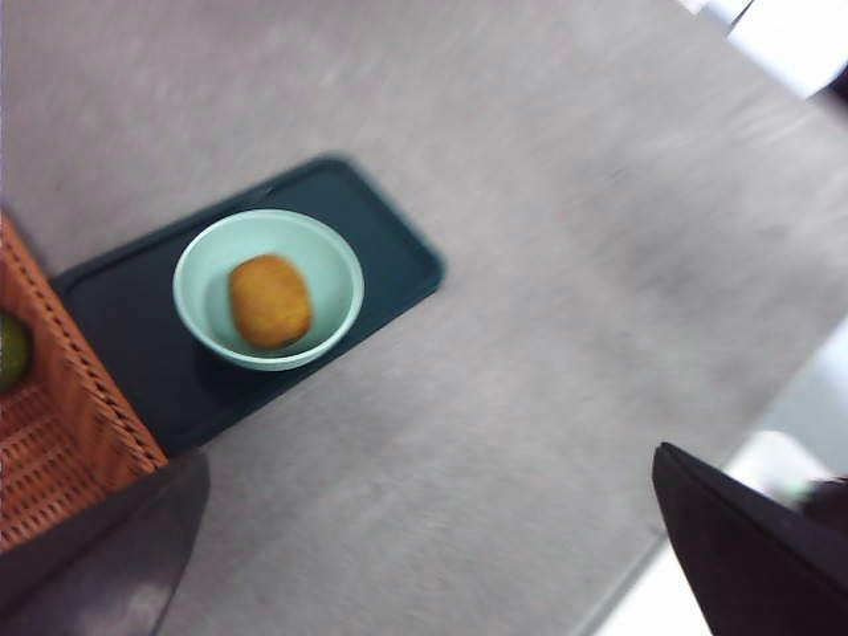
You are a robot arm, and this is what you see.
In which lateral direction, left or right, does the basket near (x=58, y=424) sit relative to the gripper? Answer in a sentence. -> From the hand's current position, the basket near (x=58, y=424) is to the left.
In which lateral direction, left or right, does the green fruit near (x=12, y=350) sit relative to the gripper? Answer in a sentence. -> From the hand's current position, the green fruit near (x=12, y=350) is to the left.
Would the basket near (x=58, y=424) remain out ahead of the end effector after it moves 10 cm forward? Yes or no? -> yes
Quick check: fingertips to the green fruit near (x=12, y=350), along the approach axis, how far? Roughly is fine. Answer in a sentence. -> The gripper's remaining advance to be level with the green fruit near (x=12, y=350) is 0.22 m.
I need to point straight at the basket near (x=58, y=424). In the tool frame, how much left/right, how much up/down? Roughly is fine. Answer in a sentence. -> In the tool frame, pointing the fingers straight at the basket near (x=58, y=424) calls for a shift of 0.24 m left and 0.13 m down.
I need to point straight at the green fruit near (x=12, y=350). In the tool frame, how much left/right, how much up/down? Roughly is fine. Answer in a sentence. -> Aligning the claw with the green fruit near (x=12, y=350) in the gripper's own frame takes 0.25 m left and 0.07 m down.
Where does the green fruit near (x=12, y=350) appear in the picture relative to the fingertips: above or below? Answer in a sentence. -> In the picture, the green fruit near (x=12, y=350) is above the fingertips.
